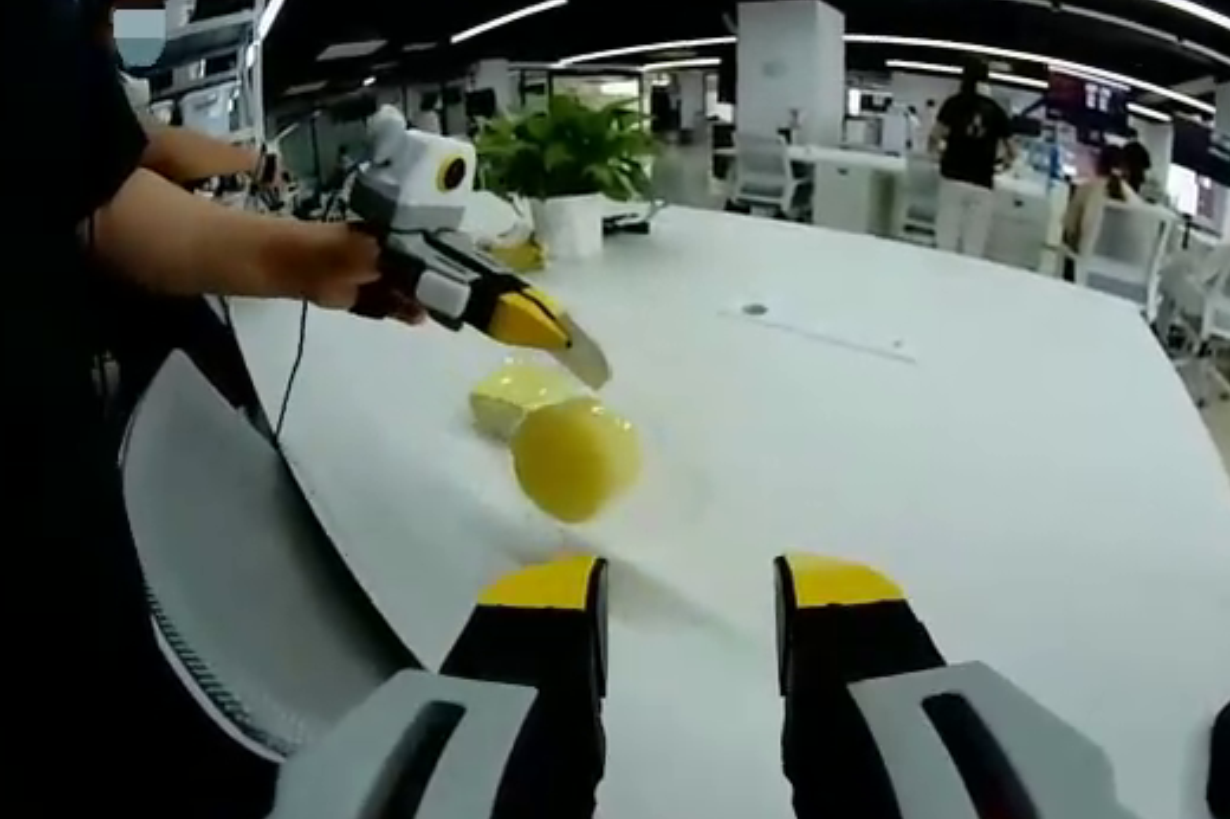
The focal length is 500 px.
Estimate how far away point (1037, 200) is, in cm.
243.2
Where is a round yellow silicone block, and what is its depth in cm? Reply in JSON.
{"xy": [573, 448], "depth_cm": 27.9}
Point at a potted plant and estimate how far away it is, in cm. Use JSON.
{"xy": [561, 157], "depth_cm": 82.9}
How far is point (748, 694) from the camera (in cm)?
22.7
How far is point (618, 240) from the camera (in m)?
1.101
